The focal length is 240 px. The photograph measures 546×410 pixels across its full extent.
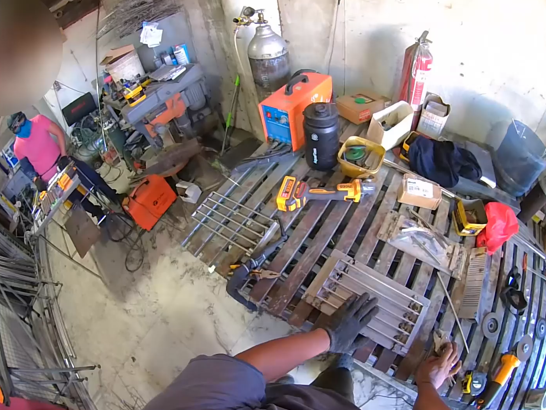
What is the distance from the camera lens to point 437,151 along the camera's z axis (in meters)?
0.835

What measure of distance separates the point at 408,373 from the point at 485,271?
1.436ft

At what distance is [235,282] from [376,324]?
18.23 inches

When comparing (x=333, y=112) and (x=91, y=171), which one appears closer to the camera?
(x=333, y=112)

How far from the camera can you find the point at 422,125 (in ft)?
3.201

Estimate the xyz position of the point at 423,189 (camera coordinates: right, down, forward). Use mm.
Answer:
(563, -62, 774)

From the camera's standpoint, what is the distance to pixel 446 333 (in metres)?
0.523

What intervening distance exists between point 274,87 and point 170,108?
0.711 metres

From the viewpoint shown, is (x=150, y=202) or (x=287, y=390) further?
(x=150, y=202)

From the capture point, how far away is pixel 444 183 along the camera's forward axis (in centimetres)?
79.6

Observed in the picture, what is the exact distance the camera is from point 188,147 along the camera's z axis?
1.488 metres

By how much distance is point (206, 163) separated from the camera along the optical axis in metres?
2.084

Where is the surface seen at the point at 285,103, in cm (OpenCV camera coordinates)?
(5.0, -41.0, 91.0)

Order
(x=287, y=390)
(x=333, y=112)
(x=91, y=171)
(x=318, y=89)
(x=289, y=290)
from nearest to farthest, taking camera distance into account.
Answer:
1. (x=287, y=390)
2. (x=289, y=290)
3. (x=333, y=112)
4. (x=318, y=89)
5. (x=91, y=171)

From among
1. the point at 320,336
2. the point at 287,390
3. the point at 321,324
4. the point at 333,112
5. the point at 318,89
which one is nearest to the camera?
the point at 287,390

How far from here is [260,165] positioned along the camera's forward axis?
1.031 meters

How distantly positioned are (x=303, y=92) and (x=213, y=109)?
1346 mm

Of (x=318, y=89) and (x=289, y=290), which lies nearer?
(x=289, y=290)

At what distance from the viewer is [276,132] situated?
3.415ft

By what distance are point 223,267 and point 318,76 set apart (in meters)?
0.931

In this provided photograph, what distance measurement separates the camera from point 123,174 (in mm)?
2572

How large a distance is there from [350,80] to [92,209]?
2.909 meters

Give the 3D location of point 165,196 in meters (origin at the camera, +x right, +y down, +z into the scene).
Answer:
(-0.974, -0.080, 2.019)
